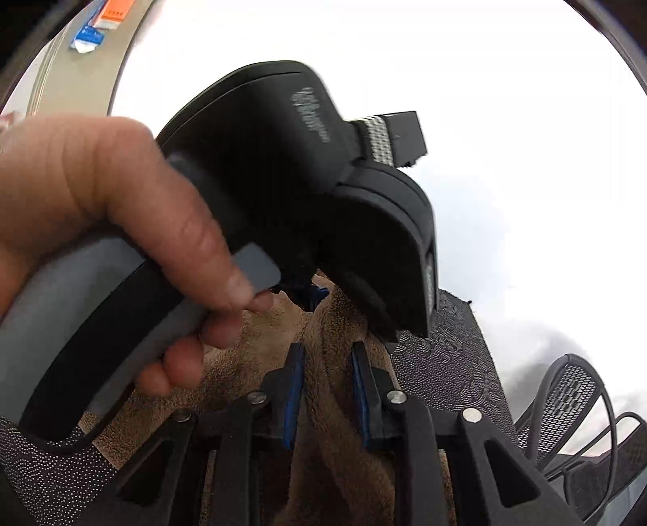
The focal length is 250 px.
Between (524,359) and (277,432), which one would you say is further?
(524,359)

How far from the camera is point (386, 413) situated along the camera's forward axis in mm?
67

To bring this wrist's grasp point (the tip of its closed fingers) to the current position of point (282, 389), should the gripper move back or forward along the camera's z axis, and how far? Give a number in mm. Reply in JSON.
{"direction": "back", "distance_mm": 50}

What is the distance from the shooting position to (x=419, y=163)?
0.441 m

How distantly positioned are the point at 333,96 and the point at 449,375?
1.810 ft

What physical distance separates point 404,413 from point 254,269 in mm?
64

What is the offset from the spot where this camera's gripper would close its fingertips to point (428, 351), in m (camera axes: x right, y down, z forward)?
(0.134, 0.055, 0.173)

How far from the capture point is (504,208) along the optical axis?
0.419 m

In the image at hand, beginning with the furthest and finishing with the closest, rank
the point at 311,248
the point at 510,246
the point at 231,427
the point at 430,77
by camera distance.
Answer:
the point at 510,246 → the point at 430,77 → the point at 311,248 → the point at 231,427

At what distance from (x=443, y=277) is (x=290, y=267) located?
0.526 metres

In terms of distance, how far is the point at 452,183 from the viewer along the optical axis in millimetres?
438

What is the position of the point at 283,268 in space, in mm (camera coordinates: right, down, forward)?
(-15, -5, 86)

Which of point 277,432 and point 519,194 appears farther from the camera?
point 519,194

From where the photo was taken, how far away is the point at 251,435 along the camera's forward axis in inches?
2.21

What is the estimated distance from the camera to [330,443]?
7.9cm

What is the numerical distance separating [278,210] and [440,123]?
500mm

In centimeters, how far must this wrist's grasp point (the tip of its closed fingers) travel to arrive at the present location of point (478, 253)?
49.7

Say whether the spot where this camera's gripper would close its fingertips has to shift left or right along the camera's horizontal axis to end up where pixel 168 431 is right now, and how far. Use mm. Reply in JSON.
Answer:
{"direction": "left", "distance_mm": 47}

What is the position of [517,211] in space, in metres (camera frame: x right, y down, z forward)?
(0.415, -0.151, 0.410)

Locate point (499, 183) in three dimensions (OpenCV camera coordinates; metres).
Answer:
(0.361, -0.203, 0.402)

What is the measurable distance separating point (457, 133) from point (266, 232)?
1.665ft

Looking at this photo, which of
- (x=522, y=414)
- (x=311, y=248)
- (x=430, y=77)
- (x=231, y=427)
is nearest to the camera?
(x=231, y=427)

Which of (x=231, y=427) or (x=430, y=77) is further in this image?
(x=430, y=77)

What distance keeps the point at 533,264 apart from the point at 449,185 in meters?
0.283

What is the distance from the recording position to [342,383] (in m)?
0.095

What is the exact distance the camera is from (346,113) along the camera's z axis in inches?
17.27

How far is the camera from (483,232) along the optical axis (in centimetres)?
45.8
